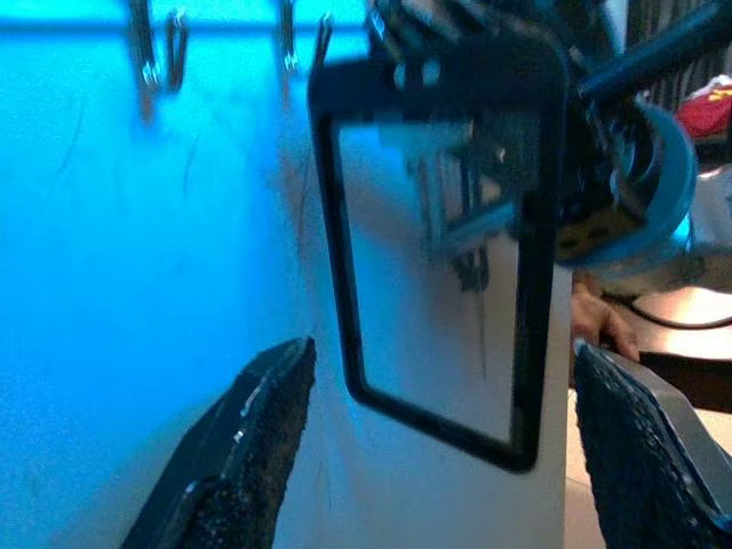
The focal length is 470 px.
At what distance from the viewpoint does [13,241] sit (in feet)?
0.29

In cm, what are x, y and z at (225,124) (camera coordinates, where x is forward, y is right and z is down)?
(12.0, -3.7, -3.9)

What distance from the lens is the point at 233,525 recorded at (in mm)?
67

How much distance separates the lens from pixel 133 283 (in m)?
0.11

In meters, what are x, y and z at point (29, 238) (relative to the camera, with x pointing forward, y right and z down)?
(0.091, -0.067, -0.007)

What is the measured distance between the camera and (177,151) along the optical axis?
11.1 cm

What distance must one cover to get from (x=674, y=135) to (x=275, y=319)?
140 mm

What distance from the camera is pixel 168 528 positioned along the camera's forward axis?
6.0cm

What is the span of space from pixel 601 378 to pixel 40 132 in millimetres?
120

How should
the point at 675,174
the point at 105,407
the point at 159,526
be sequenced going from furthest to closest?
the point at 675,174 → the point at 105,407 → the point at 159,526

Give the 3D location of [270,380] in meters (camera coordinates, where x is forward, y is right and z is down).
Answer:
(0.085, -0.018, 0.019)

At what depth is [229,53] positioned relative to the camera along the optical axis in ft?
0.39

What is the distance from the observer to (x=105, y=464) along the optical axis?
0.10 m

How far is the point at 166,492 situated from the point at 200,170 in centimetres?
7.8

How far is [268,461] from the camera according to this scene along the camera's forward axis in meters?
0.08

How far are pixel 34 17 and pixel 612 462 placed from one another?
0.14 m

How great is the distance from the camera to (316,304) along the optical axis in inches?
5.88

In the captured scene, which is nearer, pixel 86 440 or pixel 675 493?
pixel 675 493

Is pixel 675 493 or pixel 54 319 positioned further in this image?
pixel 54 319

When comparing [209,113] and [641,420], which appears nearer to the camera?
[641,420]

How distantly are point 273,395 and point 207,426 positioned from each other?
12mm

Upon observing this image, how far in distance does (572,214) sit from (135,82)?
11.9cm

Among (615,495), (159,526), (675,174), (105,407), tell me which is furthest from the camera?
(675,174)
